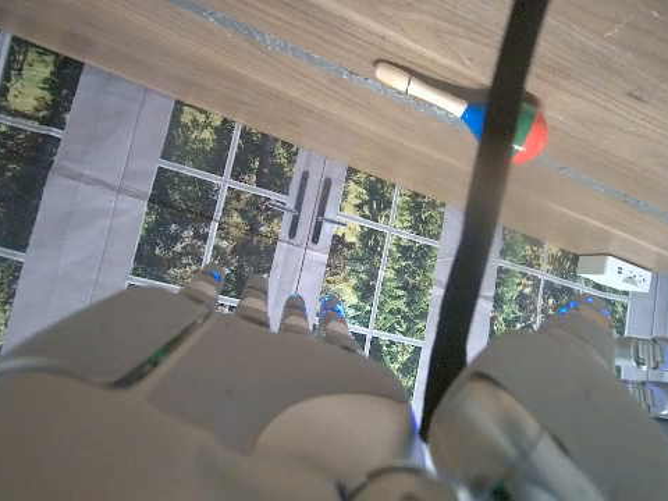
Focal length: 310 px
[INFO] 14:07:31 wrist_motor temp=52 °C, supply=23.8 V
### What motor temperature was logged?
The logged wrist motor temperature was 52 °C.

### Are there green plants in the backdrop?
Yes, there are.

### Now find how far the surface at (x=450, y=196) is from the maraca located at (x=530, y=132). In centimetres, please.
Roughly 32.0 cm in a straight line.

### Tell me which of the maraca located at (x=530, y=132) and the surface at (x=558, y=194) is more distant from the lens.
I think the surface at (x=558, y=194).

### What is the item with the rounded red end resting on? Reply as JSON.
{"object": "maraca", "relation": "on", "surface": "wooden surface"}

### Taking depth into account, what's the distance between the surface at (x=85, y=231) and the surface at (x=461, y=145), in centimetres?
Around 61.6 cm, point to point.

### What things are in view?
There is a maraca on a wooden surface, a robot hand, a dark cable or strap, a small white object and a backdrop of windowed doors and greenery.

